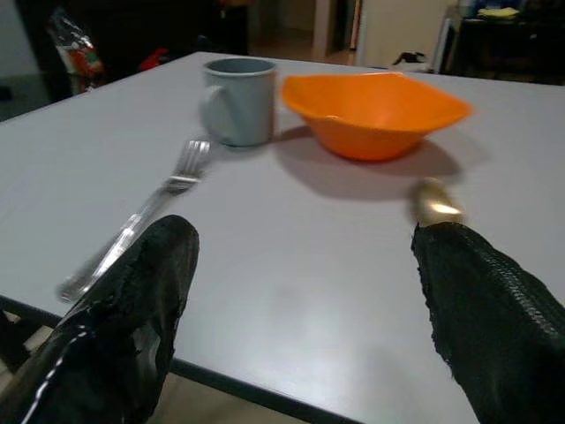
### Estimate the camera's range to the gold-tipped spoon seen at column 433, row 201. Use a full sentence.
The gold-tipped spoon seen at column 433, row 201 is at a depth of 268 mm.

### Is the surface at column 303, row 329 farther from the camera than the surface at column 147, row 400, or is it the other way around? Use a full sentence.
Depth comparison of the surface at column 303, row 329 and the surface at column 147, row 400: the farther is the surface at column 303, row 329.

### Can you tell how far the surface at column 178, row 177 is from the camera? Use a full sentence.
Judging by eye, the surface at column 178, row 177 is 329 mm from the camera.

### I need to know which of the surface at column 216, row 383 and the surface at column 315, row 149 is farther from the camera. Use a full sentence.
Between the surface at column 216, row 383 and the surface at column 315, row 149, the object deeper in the scene is the surface at column 315, row 149.

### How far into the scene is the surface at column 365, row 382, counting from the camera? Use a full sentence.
The camera is separated from the surface at column 365, row 382 by 173 mm.

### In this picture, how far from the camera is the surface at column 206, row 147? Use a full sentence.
The surface at column 206, row 147 sits 384 mm from the camera.

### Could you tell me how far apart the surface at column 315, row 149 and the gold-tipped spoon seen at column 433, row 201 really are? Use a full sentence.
Measured point to point, the surface at column 315, row 149 and the gold-tipped spoon seen at column 433, row 201 are 152 mm apart.

